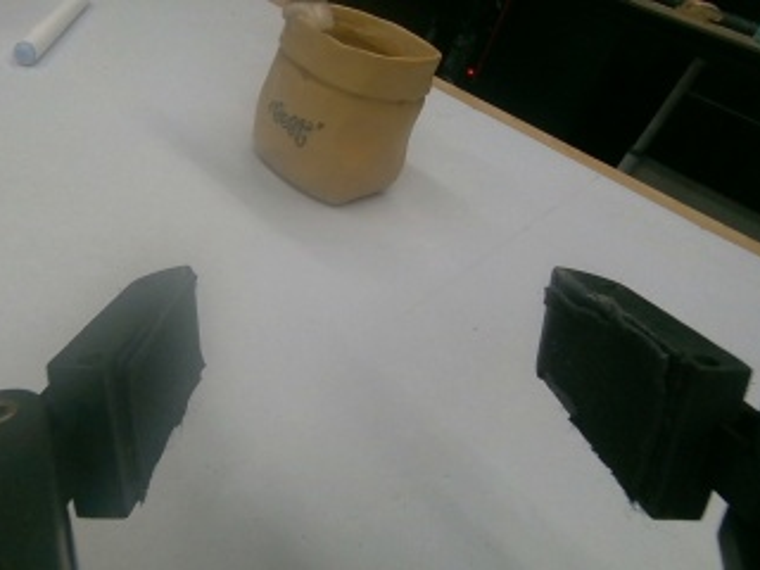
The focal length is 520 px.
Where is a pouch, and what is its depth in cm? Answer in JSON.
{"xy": [340, 105], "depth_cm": 23.3}
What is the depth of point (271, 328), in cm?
19.0
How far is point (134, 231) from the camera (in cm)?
21.2
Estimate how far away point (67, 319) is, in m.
0.170
